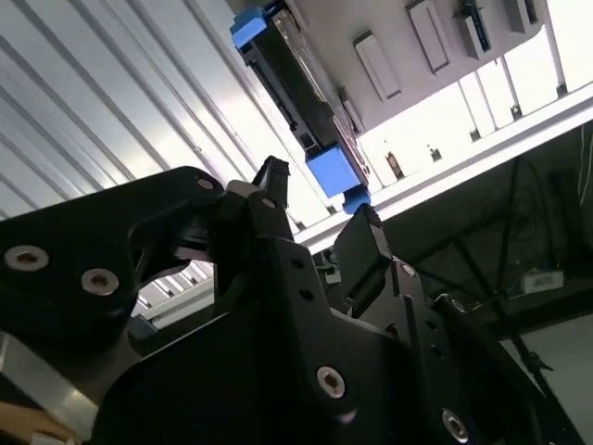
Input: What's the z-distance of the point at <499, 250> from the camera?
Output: 1.403 m
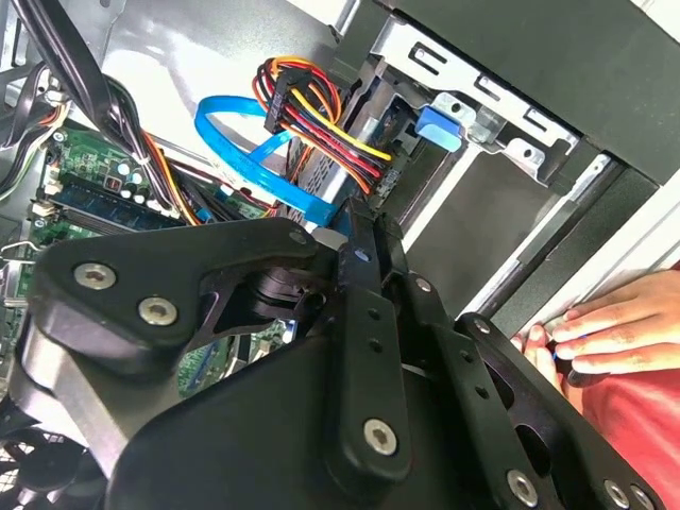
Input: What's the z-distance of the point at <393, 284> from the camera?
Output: 0.130 m
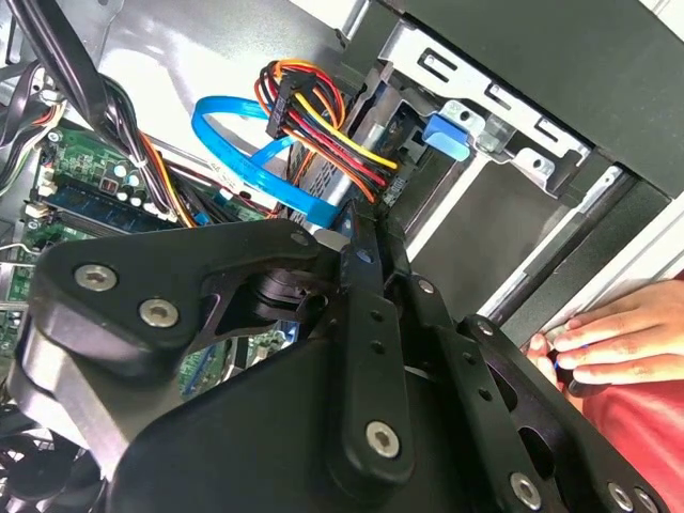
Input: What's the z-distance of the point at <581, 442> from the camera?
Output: 0.089 m
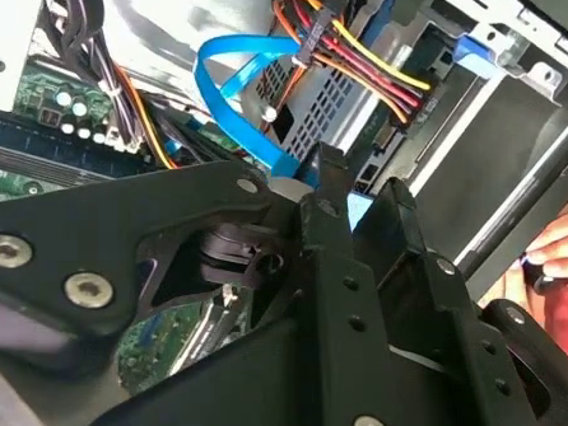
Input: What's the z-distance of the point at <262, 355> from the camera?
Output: 0.079 m
